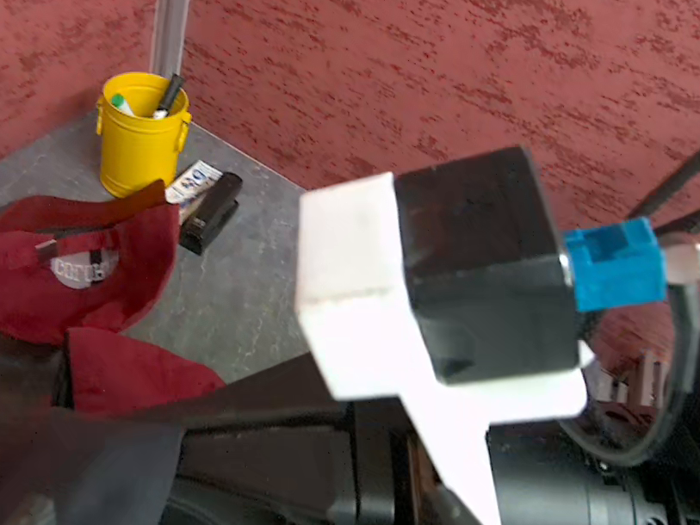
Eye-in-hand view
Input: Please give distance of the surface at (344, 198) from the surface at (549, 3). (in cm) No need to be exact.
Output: 59
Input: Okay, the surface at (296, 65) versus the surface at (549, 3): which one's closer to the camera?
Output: surface at (549, 3)
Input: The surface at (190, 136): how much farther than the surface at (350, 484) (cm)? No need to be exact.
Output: 63
